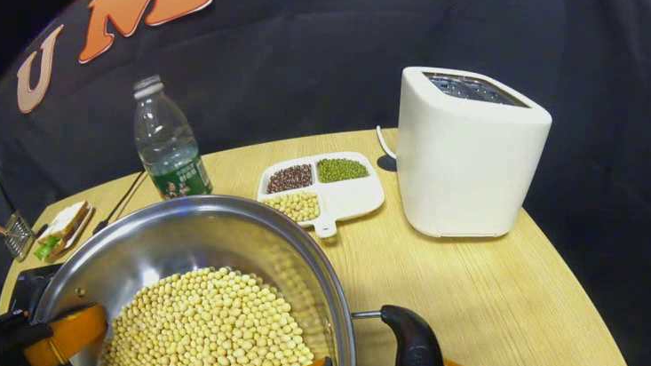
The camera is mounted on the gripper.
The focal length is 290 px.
What is the Euclidean distance between the white toaster located at x=470, y=150 and the pot located at x=186, y=239?
a: 6 inches b: 10 inches
b
i need the depth for the pot located at x=186, y=239
a: 9 inches b: 6 inches c: 4 inches
a
Is the white toaster located at x=470, y=150 less than 3.5 inches from the camera?
a: No b: Yes
a
Give me the depth of the surface at x=246, y=335.
a: 3 inches b: 4 inches c: 2 inches d: 7 inches
d
what is the distance from camera to the surface at x=560, y=165 minus the distance to the surface at x=218, y=321
a: 8 inches b: 5 inches c: 14 inches
c
